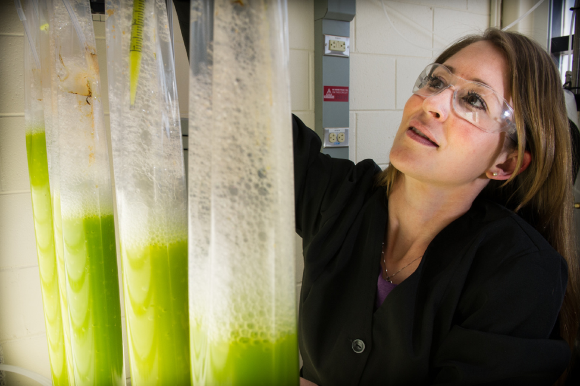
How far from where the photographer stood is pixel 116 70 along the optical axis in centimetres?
35

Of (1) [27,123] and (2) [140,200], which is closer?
(2) [140,200]

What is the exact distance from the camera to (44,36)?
476 millimetres

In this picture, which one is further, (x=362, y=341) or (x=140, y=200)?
(x=362, y=341)

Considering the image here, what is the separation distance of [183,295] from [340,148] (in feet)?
4.26

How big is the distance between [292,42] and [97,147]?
1.20m

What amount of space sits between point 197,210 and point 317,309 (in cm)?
71

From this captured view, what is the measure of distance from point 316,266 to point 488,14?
1810mm

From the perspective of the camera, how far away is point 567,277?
829mm

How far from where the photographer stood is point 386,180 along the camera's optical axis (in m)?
1.05

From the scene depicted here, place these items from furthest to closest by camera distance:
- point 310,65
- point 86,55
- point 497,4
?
1. point 497,4
2. point 310,65
3. point 86,55

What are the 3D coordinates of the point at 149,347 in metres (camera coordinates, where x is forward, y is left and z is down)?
(0.36, 0.14, 0.16)

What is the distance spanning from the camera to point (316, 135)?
1041 millimetres

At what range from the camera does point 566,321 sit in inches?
33.7

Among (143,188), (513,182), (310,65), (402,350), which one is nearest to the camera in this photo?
(143,188)

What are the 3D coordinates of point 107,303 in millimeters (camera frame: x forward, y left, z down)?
(439, 228, 139)

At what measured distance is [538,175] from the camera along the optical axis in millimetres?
896

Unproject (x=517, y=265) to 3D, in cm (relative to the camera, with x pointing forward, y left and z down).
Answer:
(75, -48, 15)

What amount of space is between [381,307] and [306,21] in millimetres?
1198

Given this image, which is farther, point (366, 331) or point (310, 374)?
point (310, 374)

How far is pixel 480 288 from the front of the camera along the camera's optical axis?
2.50 ft

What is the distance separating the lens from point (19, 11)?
1.61ft

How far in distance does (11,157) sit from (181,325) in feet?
3.55
